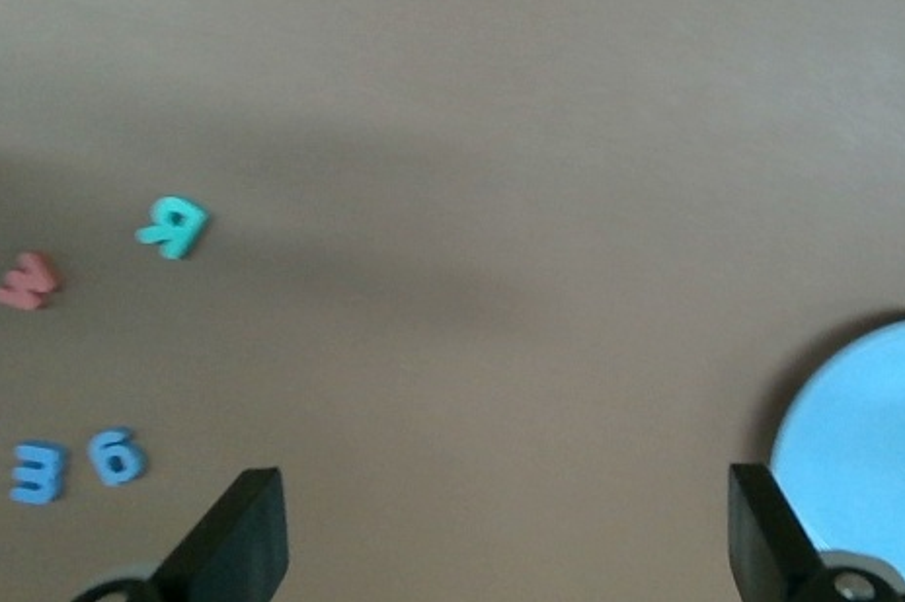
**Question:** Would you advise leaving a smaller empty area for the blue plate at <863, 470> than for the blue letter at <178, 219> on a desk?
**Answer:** No

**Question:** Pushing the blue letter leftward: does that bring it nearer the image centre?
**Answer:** No

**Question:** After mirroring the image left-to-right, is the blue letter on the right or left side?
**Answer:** Right

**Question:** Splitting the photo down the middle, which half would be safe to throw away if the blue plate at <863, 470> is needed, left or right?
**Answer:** Left

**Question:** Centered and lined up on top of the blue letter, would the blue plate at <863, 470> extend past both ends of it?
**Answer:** Yes

